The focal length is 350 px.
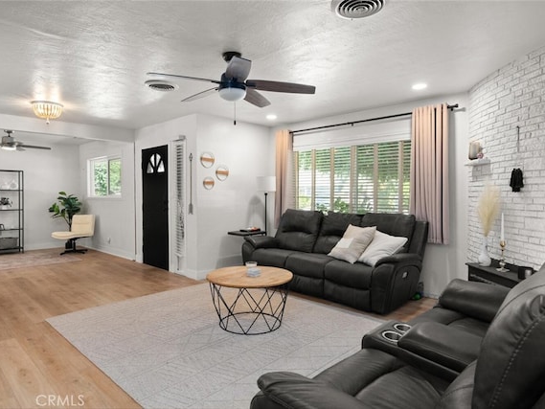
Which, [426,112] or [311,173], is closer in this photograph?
[426,112]

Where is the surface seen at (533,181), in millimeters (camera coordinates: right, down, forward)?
(2236, -197, 3017)

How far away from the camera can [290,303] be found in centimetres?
407

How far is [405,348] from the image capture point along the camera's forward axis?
163cm

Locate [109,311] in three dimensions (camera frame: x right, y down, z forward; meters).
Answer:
(-1.77, 1.17, 3.72)

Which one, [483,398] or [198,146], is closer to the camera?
[483,398]

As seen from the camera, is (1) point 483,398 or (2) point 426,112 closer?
(1) point 483,398

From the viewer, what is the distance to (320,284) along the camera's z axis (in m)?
4.15

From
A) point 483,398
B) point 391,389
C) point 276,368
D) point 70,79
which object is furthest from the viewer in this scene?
point 70,79

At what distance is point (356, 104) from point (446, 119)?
1127 millimetres

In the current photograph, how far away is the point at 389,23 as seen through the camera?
2.45 metres

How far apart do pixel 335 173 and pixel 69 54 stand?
3.74 metres

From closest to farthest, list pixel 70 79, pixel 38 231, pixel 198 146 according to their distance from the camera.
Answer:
1. pixel 70 79
2. pixel 198 146
3. pixel 38 231

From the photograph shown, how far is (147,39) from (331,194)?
352 cm

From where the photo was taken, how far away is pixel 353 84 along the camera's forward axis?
12.5 feet

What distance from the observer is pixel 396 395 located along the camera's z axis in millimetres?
1400

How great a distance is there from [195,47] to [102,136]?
414 centimetres

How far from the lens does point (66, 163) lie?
8.42 meters

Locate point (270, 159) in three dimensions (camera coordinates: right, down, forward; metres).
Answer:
(-0.04, -0.82, 6.28)

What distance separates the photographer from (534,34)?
2.66 meters

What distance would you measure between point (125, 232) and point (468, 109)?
20.2ft

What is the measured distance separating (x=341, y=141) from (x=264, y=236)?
184 cm

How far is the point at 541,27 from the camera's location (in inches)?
100
